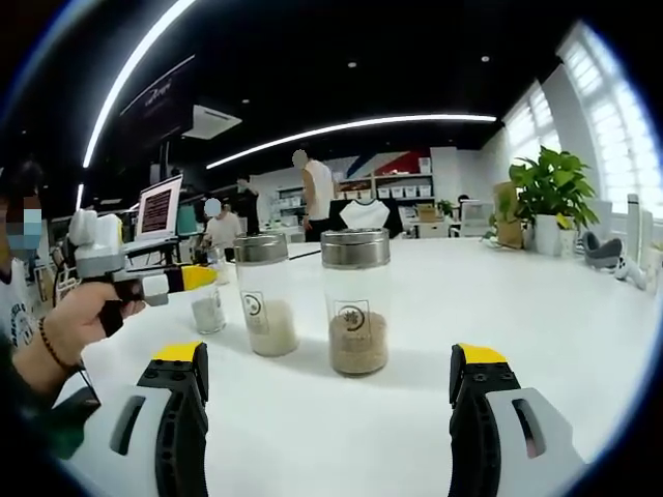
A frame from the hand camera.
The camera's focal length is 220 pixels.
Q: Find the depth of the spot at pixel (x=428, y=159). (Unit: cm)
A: 433.4 centimetres from the camera.
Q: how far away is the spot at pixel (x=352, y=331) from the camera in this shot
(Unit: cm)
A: About 15.4 centimetres from the camera.
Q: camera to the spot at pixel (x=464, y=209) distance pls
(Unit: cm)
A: Estimated at 203.8 centimetres.
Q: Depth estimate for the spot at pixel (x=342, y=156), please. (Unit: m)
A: Approximately 5.039 metres.
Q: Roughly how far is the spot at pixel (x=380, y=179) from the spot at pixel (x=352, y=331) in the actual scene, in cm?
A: Approximately 507.0 centimetres.
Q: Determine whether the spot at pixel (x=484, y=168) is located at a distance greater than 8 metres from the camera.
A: No.
